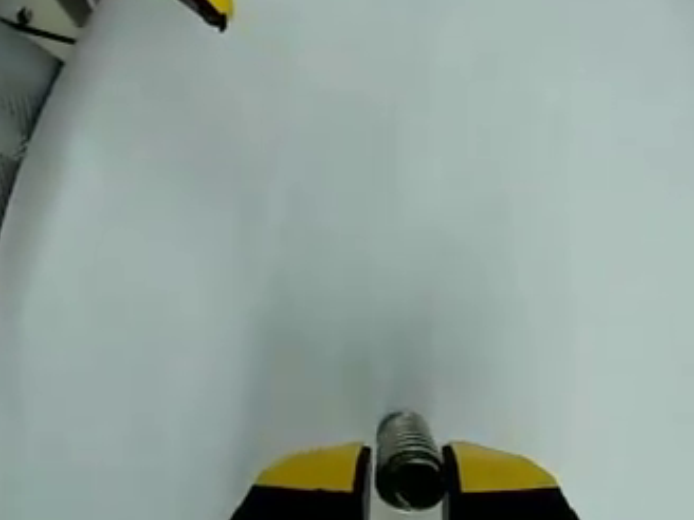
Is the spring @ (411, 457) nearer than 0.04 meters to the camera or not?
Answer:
nope
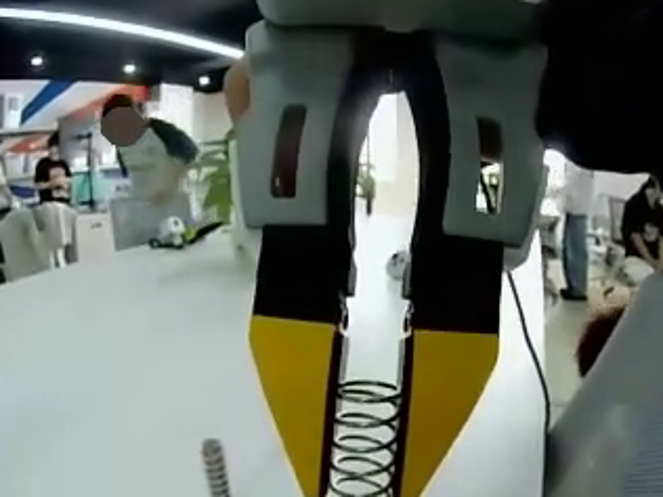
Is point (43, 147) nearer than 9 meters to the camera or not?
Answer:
yep
